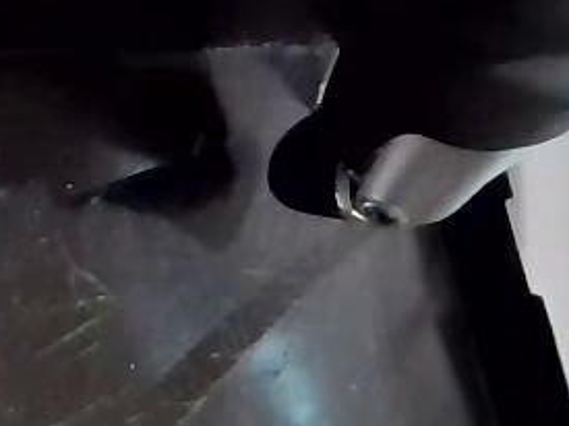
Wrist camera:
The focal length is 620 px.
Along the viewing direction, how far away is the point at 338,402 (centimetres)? 13.2 centimetres
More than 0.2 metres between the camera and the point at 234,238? No
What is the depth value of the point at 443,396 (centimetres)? 20.4 centimetres
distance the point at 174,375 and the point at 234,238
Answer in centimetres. 2.6 centimetres
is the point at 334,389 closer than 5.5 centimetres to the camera No
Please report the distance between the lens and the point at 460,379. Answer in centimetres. 22.4 centimetres
